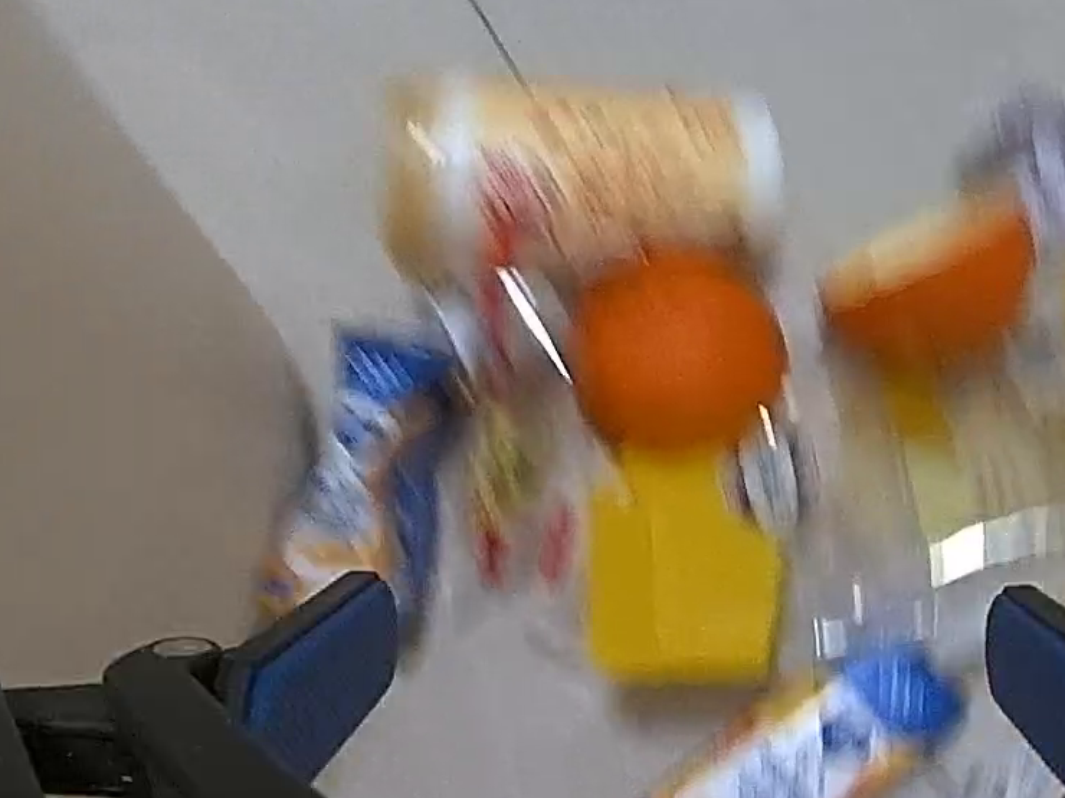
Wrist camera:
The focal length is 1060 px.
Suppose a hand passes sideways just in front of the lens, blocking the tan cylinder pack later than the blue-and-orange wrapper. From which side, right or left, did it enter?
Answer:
right
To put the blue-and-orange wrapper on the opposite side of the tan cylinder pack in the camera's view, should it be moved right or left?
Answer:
left
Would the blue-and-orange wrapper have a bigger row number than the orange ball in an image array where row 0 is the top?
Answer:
yes
